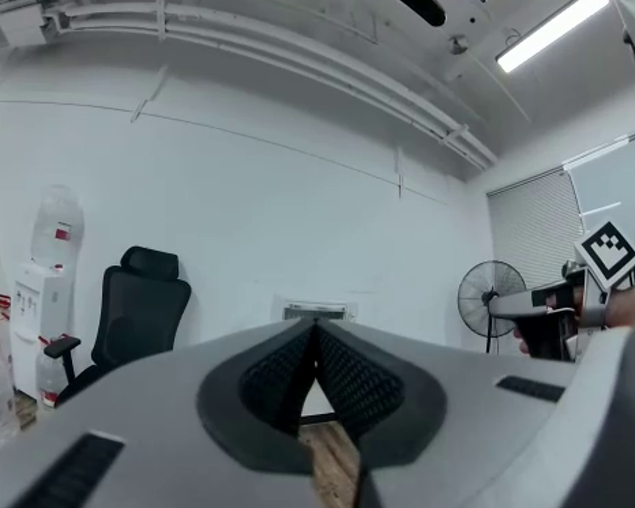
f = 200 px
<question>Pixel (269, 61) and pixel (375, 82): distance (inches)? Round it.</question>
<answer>About 35 inches.</answer>
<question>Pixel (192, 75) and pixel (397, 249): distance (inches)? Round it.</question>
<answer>About 97 inches.</answer>
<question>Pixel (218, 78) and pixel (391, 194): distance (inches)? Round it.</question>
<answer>About 77 inches.</answer>
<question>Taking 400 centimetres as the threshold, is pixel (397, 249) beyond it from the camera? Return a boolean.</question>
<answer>False</answer>
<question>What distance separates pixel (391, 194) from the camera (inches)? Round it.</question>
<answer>About 74 inches.</answer>
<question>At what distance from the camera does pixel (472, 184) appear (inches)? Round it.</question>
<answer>About 93 inches.</answer>
